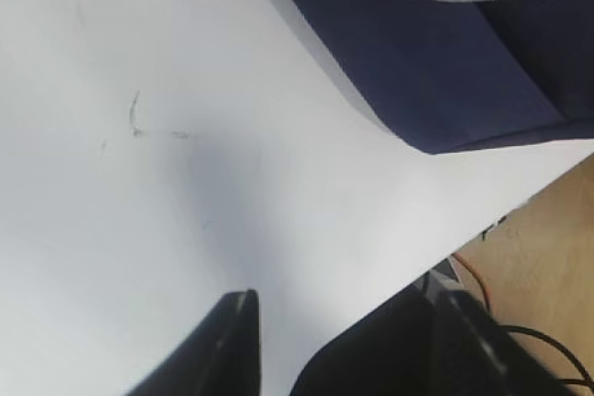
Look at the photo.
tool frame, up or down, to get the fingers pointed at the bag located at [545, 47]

It's up in the gripper's frame.

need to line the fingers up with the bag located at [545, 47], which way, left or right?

Right, judging by the image.

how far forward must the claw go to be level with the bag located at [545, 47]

104 millimeters.

